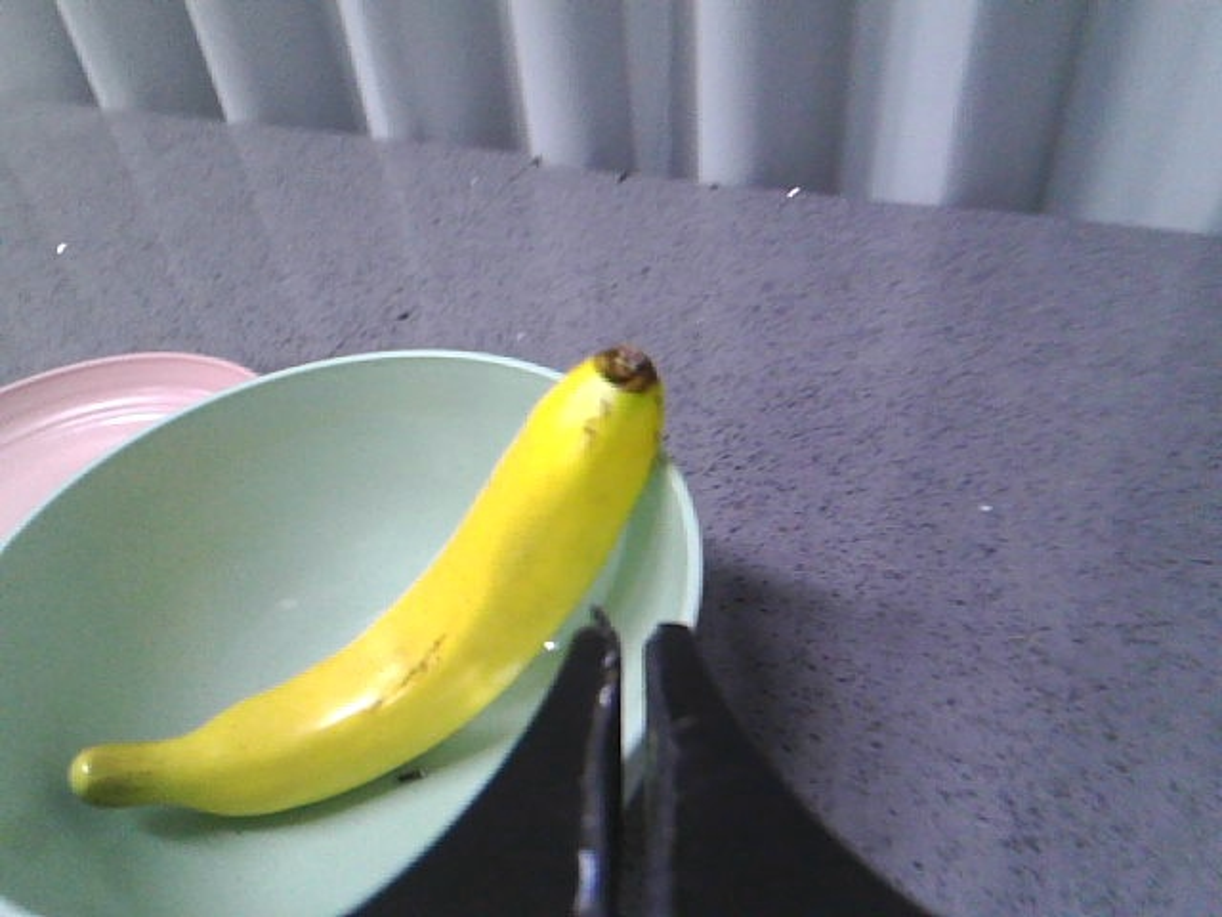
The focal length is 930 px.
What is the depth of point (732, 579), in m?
0.353
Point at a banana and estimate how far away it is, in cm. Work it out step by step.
Position in the image: (440, 631)
Edges: (183, 807), (659, 436)
Size in the image = √((659 − 183)² + (807 − 436)²) = 604 px
Real size ≈ 16.6 cm
Distance from the camera = focal length × real size / size in the image = 930 × 16.6 / 604 = 25.6 cm
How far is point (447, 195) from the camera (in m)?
0.630
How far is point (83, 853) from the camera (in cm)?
23.7
